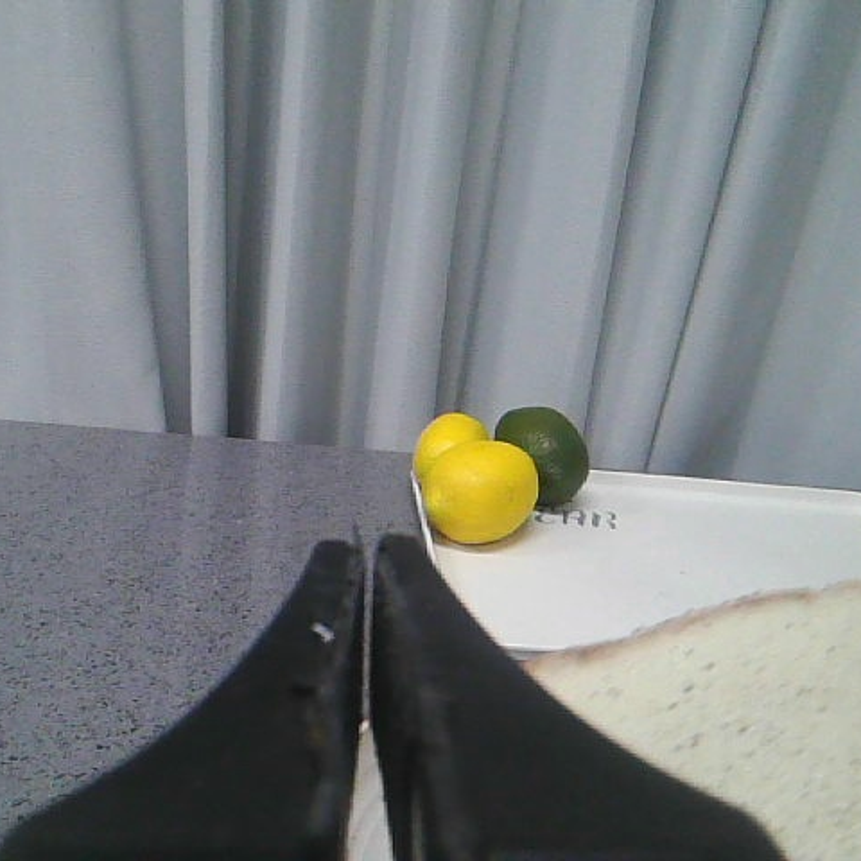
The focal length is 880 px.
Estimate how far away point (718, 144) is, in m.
0.68
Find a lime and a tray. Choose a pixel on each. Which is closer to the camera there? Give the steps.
Lime: at (544, 449), depth ≈ 60.9 cm
Tray: at (687, 574), depth ≈ 54.7 cm
Comparison: 54.7 < 60.9
Closer to the camera: tray
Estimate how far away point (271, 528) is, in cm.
56.9
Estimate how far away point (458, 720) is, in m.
0.07
